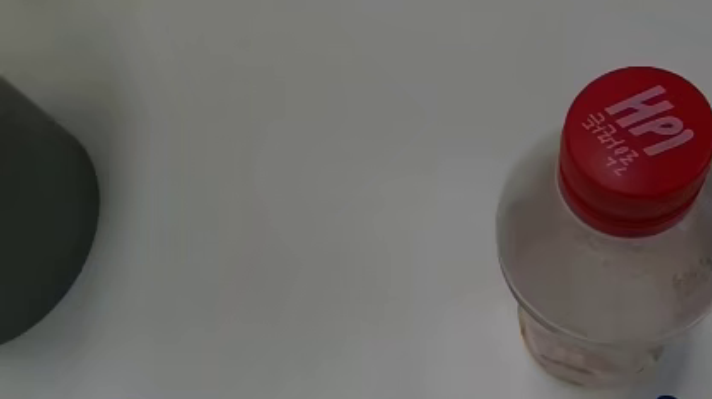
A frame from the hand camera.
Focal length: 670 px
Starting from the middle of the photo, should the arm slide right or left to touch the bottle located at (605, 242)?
Right

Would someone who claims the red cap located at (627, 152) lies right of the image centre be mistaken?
No

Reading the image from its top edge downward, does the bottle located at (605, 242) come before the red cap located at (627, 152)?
No

